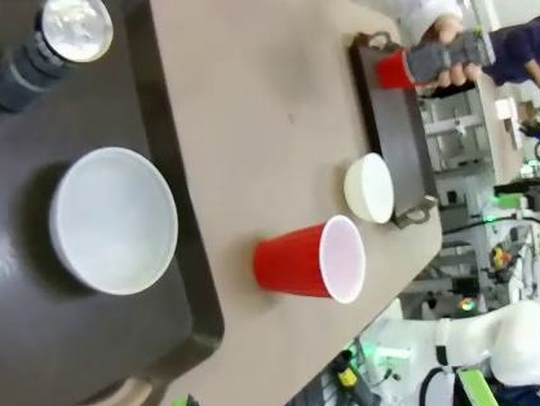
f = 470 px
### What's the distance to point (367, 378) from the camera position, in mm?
1009 mm

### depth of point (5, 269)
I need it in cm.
31.4 cm

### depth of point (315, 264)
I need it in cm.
48.2 cm

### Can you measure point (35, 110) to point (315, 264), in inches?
12.2 in

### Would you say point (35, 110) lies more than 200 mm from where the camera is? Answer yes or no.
yes

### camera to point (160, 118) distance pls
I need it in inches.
17.4 in

